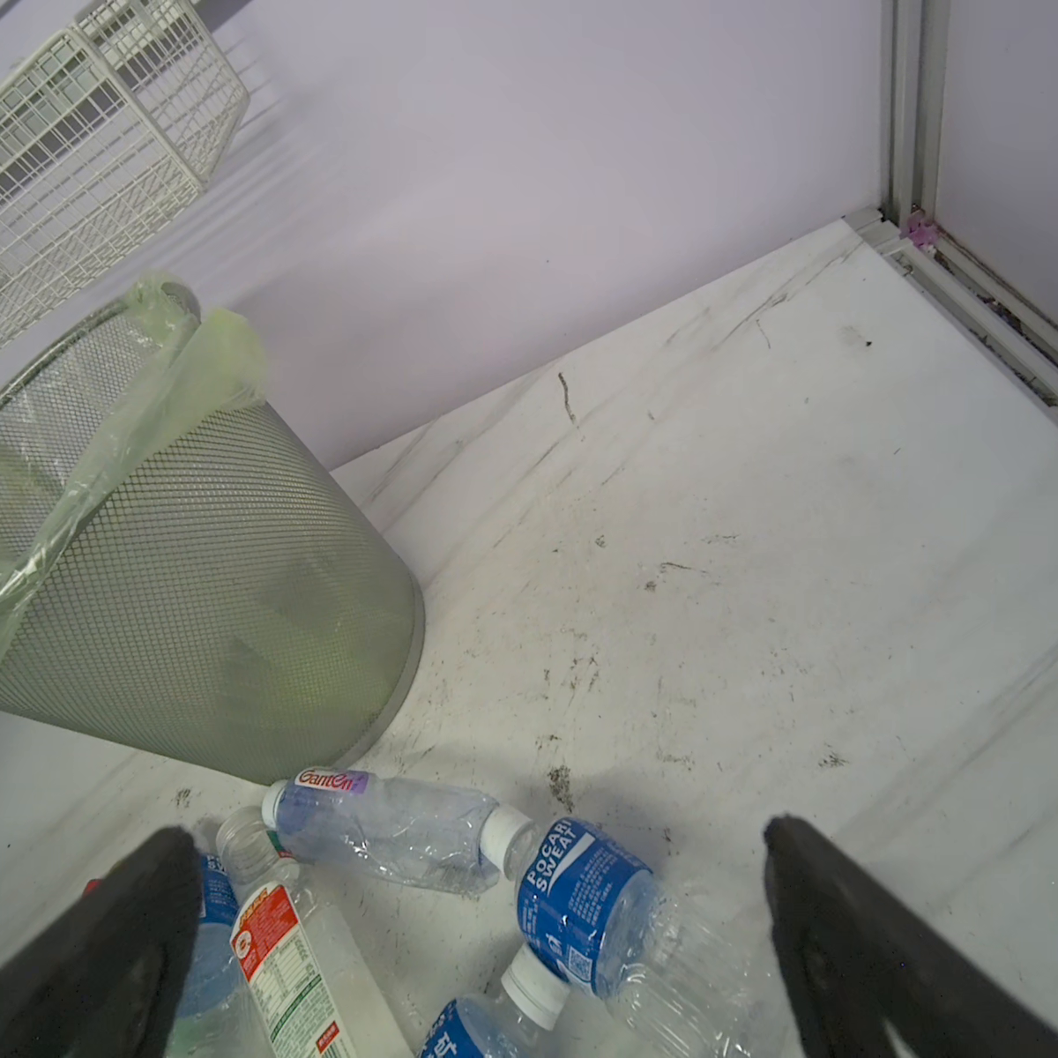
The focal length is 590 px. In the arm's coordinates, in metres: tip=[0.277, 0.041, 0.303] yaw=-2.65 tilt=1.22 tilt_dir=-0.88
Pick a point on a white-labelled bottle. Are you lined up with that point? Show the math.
White-labelled bottle: pixel (316, 994)
Where the gripper would land if it went straight down: (745, 980)
Error right in the image ≈ -0.211 m
Error up in the image ≈ 0.001 m
Image right, in the arm's axes = (cos(yaw), sin(yaw)) = (cos(-2.65), sin(-2.65)) = (-0.882, -0.472)
Image up, in the arm's axes = (-sin(yaw), cos(yaw)) = (0.472, -0.882)
Move = error right * image right + error up * image up = -0.211 * (-0.882, -0.472) + 0.001 * (0.472, -0.882) = (0.187, 0.099) m
New position = tip + move = (0.277, 0.041) + (0.187, 0.099) = (0.464, 0.140) m
Length of the move = sqrt(0.187^2 + 0.099^2) = 0.212 m
Lined up (within 0.02 m)? 0.212 >= 0.02, so no
